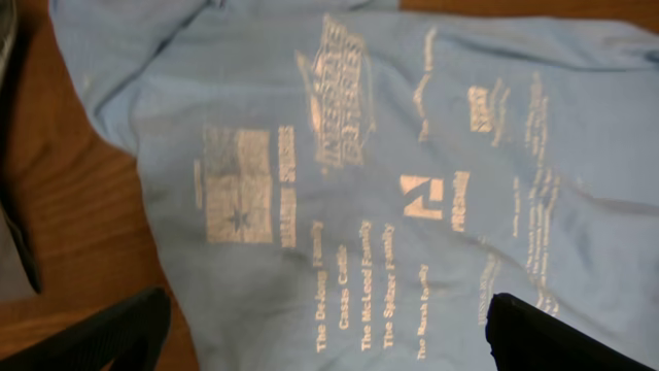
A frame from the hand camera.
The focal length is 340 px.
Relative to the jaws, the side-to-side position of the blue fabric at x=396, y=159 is 5.8 cm right.
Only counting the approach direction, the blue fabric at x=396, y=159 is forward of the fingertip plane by 19.8 cm.
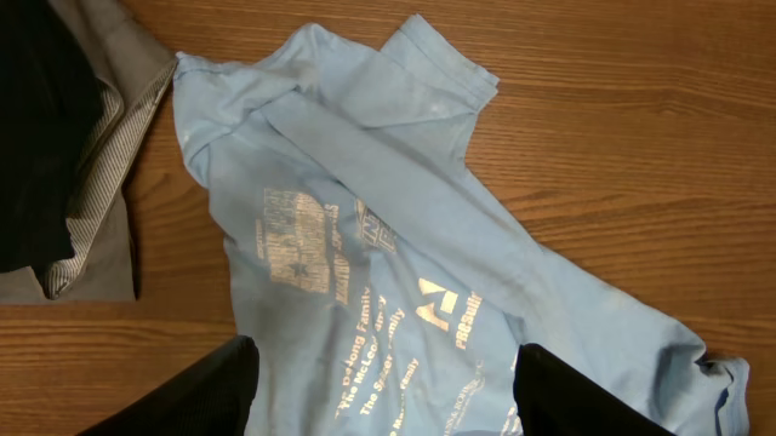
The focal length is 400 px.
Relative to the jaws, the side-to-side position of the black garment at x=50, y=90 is 17.5 cm left.
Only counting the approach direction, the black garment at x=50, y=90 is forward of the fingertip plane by 14.0 cm.
